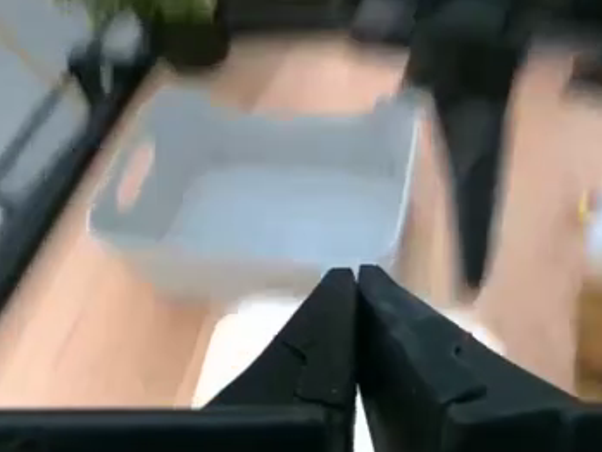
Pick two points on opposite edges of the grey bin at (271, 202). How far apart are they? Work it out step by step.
Physical span ≈ 20.9 cm
Edges: (101, 190), (408, 200)
Apparent span = sqrt((408 - 101)^2 + (200 - 190)^2) = 307 px
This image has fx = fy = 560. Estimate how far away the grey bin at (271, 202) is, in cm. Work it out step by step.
Distance from the camera = focal length * physical span / apparent span = 560 * 20.9 / 307 = 38.1 cm
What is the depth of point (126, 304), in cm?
39.4
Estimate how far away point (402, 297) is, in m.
0.089
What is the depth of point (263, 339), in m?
0.285
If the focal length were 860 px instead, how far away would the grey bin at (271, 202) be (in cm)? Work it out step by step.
Distance from the camera = focal length * physical span / apparent span = 860 * 20.9 / 307 = 58.5 cm
